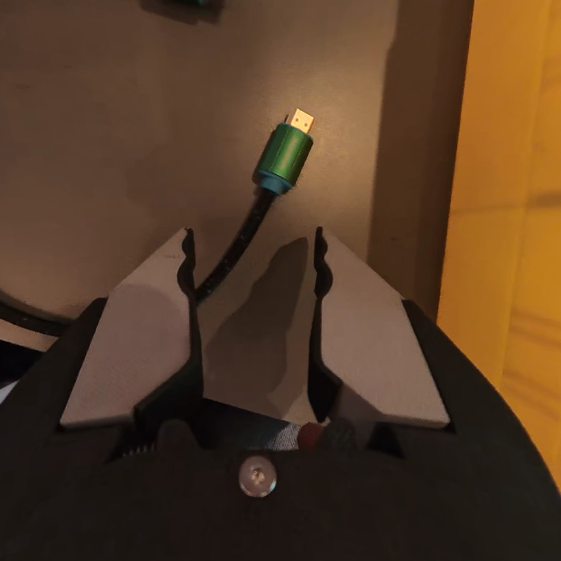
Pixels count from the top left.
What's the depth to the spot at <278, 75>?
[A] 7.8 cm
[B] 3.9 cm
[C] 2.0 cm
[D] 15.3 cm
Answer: [D] 15.3 cm
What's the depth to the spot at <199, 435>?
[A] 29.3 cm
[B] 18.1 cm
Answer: [B] 18.1 cm
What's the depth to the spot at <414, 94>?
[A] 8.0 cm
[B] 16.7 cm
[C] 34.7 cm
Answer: [B] 16.7 cm
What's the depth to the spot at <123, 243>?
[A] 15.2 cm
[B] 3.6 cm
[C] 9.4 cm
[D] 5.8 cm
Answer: [A] 15.2 cm
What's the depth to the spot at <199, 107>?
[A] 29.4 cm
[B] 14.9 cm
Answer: [B] 14.9 cm
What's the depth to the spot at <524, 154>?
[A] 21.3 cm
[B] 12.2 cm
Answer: [B] 12.2 cm
